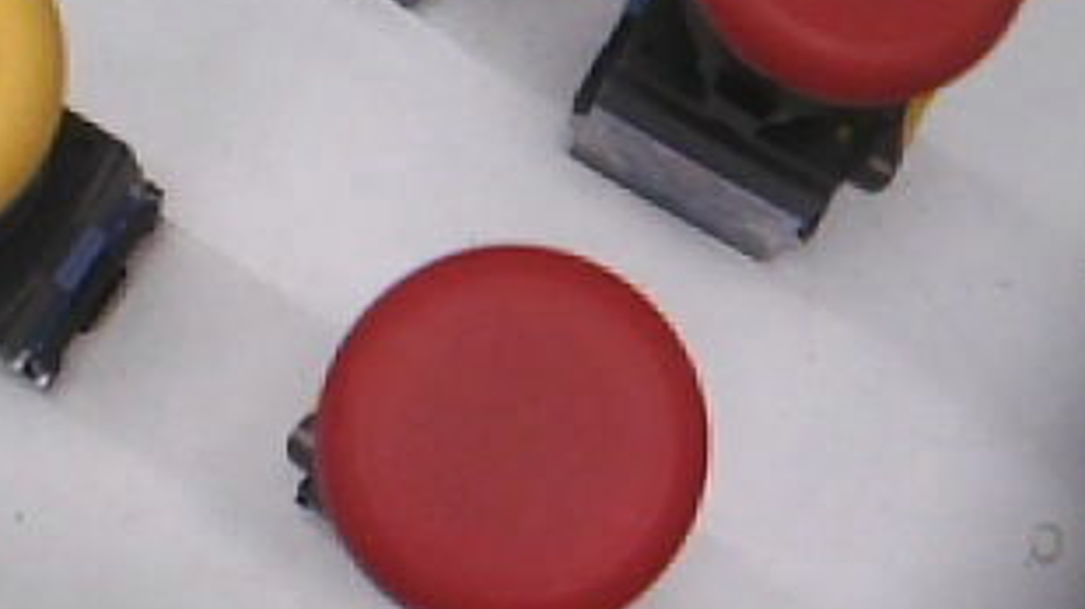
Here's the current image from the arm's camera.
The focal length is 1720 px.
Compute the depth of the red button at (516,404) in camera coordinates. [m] 0.167 metres
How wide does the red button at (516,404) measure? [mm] 38 millimetres
